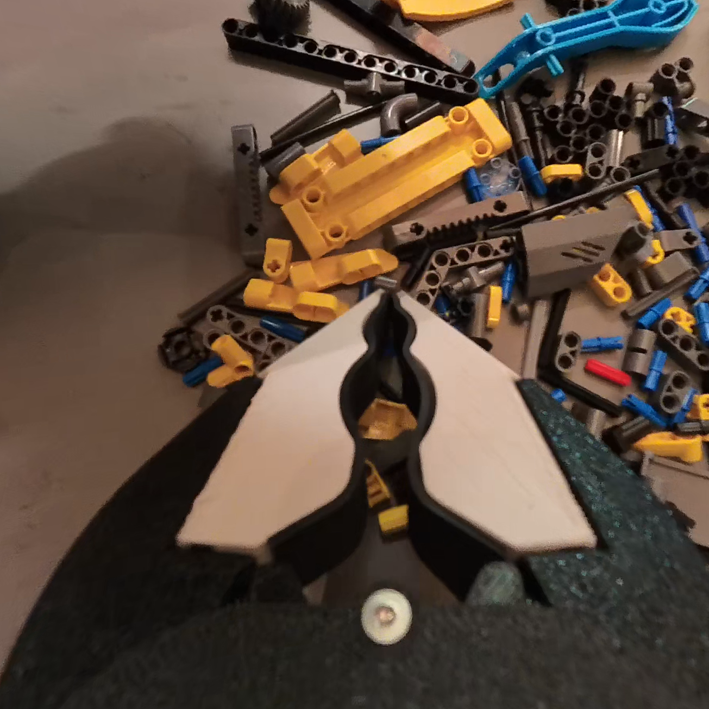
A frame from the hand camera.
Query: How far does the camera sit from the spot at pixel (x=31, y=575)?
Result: About 6.2 in.
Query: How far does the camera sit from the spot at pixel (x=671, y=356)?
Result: About 5.9 in.
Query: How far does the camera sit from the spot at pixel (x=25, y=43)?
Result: About 7.3 in.
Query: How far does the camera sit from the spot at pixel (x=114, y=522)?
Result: About 2.8 in.
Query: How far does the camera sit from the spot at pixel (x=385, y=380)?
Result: About 6.1 in.
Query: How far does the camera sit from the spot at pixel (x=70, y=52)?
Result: About 7.2 in.
